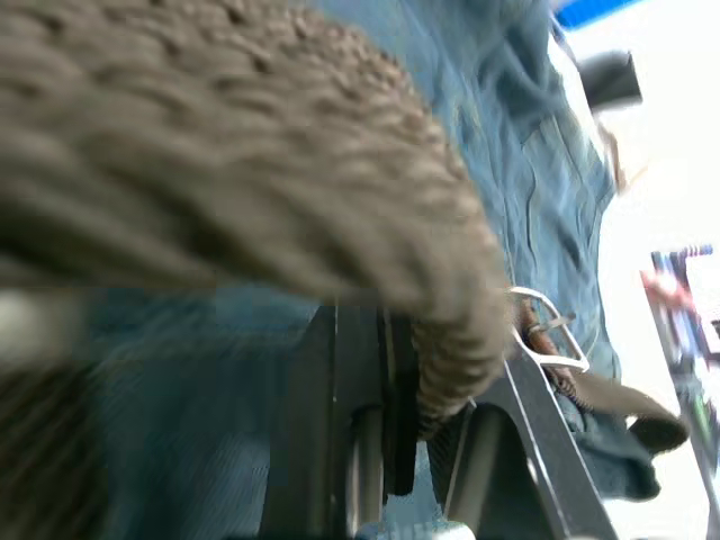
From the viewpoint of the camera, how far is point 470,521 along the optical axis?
0.065m

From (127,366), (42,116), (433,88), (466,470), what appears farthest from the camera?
(433,88)

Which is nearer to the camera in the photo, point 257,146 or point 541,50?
point 257,146

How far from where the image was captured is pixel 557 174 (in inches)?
15.33

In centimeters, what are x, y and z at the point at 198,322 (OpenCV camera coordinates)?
(-3.7, 1.2, 10.1)

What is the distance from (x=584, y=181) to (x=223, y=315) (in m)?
0.433

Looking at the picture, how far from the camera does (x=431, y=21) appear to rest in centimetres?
27.7

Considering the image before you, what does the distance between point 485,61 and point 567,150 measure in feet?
0.484

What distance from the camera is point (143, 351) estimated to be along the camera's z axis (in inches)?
3.62

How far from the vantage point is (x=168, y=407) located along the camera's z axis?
0.306 feet

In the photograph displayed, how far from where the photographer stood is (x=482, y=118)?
0.999 ft

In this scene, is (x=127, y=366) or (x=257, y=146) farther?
(x=127, y=366)

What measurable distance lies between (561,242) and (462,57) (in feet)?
0.555

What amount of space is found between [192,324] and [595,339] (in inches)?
14.49

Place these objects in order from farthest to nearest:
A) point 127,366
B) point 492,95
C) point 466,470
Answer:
point 492,95, point 127,366, point 466,470

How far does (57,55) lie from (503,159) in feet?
1.032

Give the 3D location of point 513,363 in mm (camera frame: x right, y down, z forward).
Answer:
(22, 14, 65)

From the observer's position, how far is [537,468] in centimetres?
5.5

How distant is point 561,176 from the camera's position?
398mm

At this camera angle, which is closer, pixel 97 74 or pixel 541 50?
pixel 97 74

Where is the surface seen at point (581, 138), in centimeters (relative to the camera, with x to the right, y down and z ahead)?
(21.7, -12.6, 43.4)

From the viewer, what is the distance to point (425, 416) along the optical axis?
0.208 feet

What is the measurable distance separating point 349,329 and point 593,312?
383 millimetres
